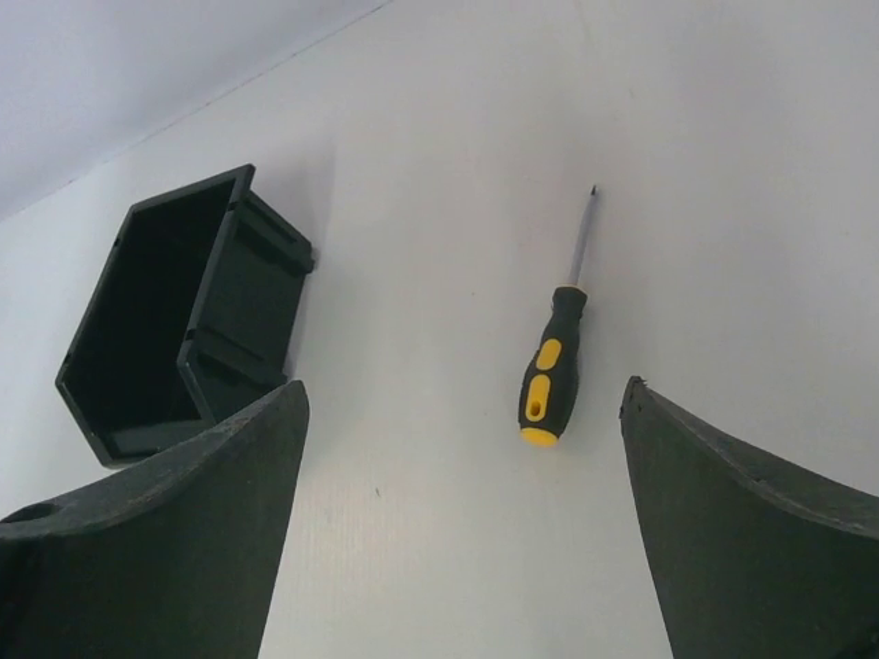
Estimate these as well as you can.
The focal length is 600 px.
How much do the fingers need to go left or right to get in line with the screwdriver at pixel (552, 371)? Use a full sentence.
With respect to the gripper tips, the lateral displacement of the screwdriver at pixel (552, 371) is 0.039 meters right.

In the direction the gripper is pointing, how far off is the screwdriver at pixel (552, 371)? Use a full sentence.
Depth-wise, along the approach, the screwdriver at pixel (552, 371) lies in front of the fingers by 0.074 meters.

